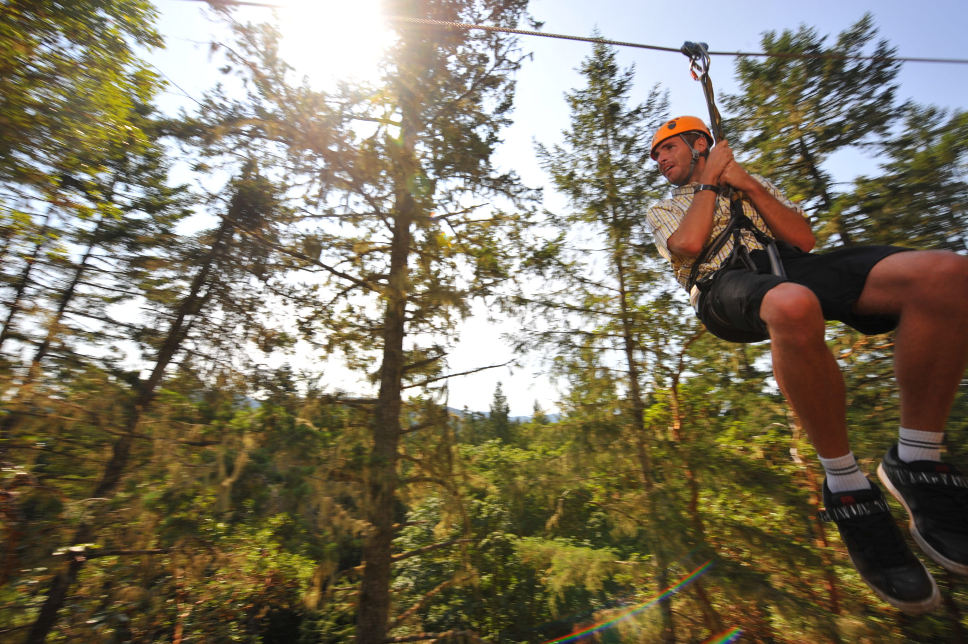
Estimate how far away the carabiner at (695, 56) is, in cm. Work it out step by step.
Edge pixels: (685, 41), (701, 79)
Real size ~ 22.9 cm
Size in pixels = sqrt((701 - 685)**2 + (79 - 41)**2) = 41 px
Focal length ~ 480 px
Depth = focal length * real size / size in pixels = 480 * 22.9 / 41 = 268.1 cm
